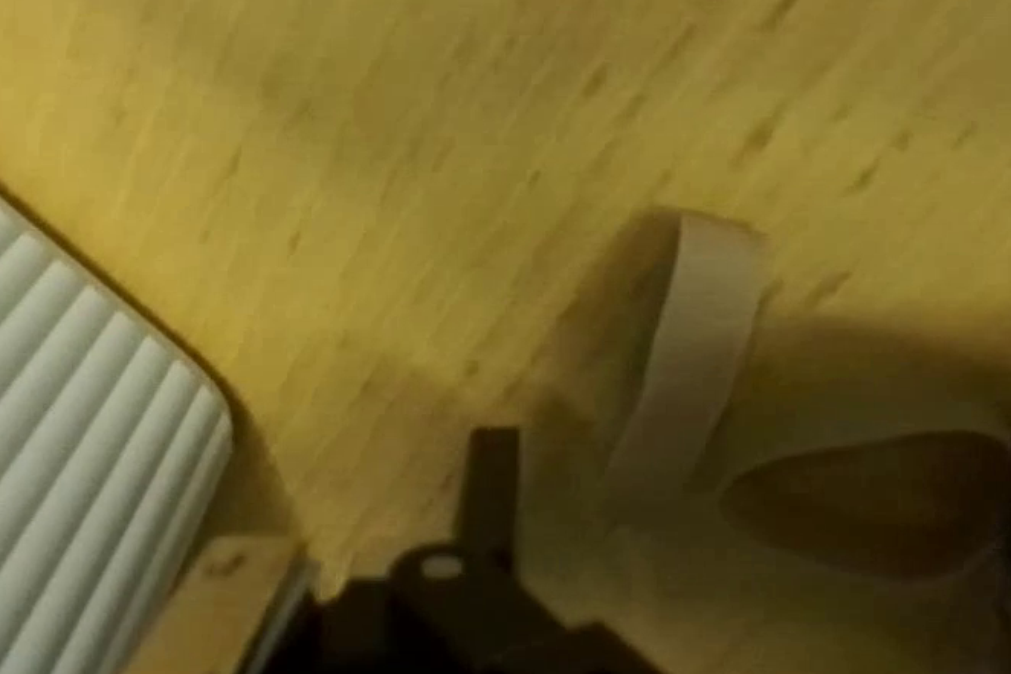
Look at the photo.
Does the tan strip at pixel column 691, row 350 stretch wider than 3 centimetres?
no
